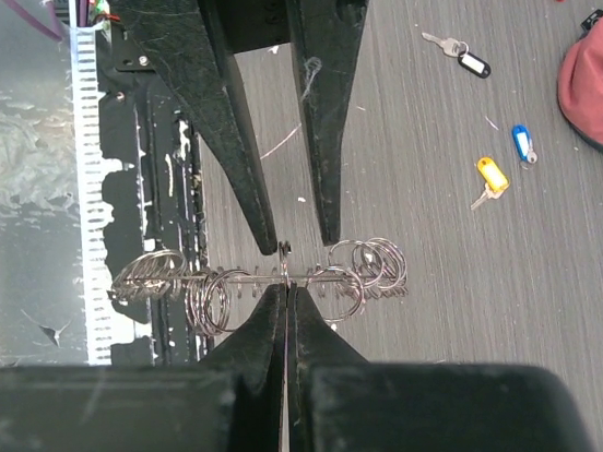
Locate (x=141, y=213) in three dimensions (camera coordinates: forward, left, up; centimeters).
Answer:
(48.5, 18.2, 1.4)

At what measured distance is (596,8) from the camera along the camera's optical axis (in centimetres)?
60.4

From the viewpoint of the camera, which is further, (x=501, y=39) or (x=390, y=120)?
(x=501, y=39)

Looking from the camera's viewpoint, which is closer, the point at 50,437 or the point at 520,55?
the point at 50,437

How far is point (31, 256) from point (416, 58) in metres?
0.518

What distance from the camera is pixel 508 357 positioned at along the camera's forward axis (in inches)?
20.84

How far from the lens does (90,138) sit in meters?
0.486

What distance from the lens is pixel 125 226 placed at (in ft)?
1.578

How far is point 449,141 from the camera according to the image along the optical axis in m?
0.551

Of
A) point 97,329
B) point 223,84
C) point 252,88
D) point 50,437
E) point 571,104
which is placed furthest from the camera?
point 571,104

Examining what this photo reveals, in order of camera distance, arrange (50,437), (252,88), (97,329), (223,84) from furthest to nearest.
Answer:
(252,88) > (97,329) > (223,84) > (50,437)

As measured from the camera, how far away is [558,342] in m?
0.541

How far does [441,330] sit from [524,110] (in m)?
0.308

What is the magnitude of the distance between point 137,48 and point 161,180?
157 millimetres

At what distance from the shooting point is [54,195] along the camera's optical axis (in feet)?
1.553

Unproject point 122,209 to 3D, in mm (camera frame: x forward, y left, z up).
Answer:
(483, 203, 19)

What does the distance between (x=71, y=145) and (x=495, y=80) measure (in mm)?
532

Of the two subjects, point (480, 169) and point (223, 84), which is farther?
point (480, 169)

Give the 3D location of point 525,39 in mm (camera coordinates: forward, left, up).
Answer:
(583, -300, 249)

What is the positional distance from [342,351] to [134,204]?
44.8cm

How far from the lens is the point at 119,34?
499mm

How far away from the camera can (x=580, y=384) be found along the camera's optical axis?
1.769 feet

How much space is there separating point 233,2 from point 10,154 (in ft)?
1.506
